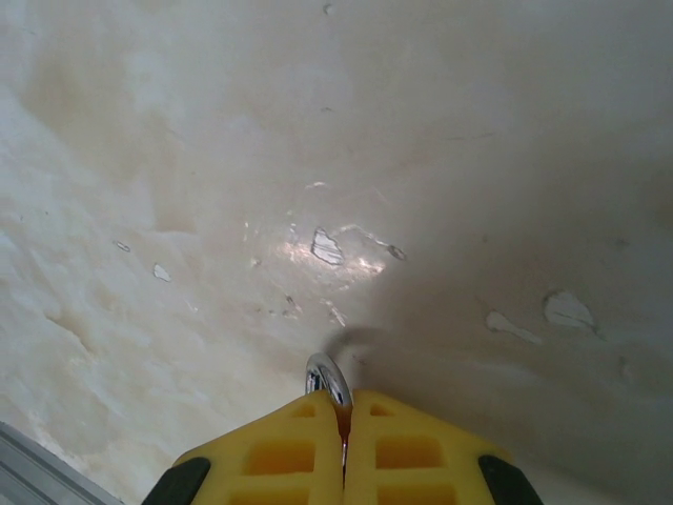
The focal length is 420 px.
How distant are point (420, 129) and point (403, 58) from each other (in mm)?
12

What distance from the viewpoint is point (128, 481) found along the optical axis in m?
0.167

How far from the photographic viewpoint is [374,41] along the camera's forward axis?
7.2 centimetres

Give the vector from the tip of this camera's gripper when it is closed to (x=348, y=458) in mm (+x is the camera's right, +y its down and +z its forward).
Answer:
(1, -4, -29)

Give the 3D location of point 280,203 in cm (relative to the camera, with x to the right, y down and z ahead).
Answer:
(-1.2, -1.2, 9.1)

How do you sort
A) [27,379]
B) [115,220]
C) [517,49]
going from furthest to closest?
1. [27,379]
2. [115,220]
3. [517,49]

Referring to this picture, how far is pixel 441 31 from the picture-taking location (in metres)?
0.066

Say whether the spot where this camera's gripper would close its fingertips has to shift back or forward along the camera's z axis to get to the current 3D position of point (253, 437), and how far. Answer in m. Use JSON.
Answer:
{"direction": "back", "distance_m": 0.023}

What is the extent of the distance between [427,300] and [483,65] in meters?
0.043

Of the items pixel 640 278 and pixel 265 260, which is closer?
pixel 640 278

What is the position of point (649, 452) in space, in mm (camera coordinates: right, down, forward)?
(55, 34, 72)

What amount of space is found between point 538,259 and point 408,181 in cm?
2.6

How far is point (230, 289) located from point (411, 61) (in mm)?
68

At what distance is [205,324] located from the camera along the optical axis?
4.53 inches

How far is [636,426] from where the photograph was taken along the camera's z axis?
0.235 ft

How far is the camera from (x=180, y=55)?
0.298ft

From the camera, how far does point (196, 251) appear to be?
108 mm

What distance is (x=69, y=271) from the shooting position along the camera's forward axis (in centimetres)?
13.8

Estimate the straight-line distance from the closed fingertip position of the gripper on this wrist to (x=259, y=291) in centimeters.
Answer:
3.4

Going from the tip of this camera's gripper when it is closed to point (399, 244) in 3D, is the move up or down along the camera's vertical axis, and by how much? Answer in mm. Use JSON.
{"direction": "up", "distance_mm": 38}

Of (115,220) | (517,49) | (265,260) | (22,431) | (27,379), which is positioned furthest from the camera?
(22,431)

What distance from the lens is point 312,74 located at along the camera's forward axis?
7.8 centimetres

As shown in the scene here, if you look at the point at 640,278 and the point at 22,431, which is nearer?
the point at 640,278

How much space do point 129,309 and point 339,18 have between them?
0.105m

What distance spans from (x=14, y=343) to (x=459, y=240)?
0.635ft

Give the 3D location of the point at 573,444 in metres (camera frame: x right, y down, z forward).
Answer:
(0.045, 0.036, 0.078)

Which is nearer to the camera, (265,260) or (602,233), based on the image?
(602,233)
